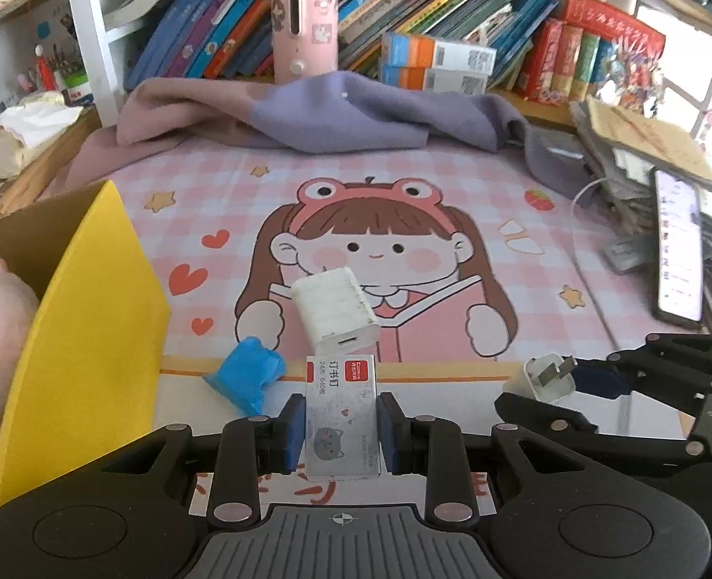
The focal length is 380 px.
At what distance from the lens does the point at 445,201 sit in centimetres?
35.3

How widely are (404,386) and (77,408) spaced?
183mm

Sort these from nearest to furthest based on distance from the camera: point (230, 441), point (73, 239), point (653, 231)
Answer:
point (230, 441) < point (73, 239) < point (653, 231)

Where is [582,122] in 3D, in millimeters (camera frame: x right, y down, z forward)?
(295, -221, 390)

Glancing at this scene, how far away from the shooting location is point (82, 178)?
14.05 inches

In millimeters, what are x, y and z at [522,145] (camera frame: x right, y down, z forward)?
(205, -179, 406)

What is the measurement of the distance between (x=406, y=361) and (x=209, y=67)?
0.517m

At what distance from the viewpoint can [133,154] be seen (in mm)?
384

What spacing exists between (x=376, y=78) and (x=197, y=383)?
453 millimetres

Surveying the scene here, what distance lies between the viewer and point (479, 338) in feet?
0.828

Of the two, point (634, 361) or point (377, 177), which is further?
point (377, 177)

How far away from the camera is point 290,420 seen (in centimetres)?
10.9

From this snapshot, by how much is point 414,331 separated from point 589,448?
0.154 meters

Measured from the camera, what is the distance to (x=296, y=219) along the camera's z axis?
32.6 centimetres

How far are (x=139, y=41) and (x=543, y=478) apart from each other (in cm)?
70.2

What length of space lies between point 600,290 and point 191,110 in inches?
18.56

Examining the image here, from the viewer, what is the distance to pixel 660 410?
21.3 centimetres

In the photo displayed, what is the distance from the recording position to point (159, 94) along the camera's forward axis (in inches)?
14.71

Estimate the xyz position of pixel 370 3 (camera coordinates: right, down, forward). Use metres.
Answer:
(0.022, -0.392, 0.403)

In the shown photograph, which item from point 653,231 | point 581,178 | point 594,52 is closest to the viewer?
point 653,231

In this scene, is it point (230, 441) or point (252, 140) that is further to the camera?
point (252, 140)

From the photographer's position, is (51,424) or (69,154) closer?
(51,424)

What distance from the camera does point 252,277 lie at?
280 mm
